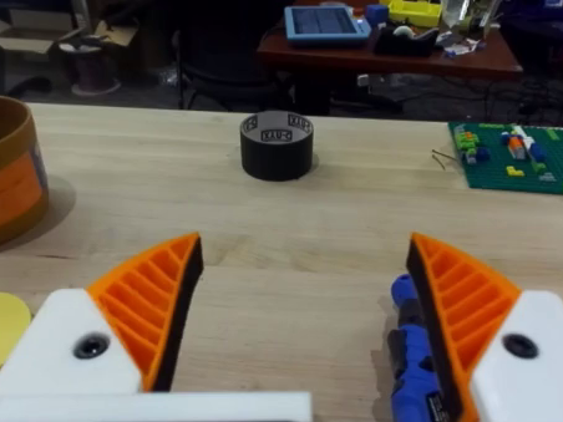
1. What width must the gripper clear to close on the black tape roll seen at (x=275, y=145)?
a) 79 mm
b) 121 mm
a) 79 mm
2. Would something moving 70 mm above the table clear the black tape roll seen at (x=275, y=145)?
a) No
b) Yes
b) Yes
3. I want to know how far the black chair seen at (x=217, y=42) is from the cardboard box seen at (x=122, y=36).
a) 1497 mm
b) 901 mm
a) 1497 mm
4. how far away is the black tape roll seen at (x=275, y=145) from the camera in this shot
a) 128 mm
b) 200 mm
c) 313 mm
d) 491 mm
d) 491 mm
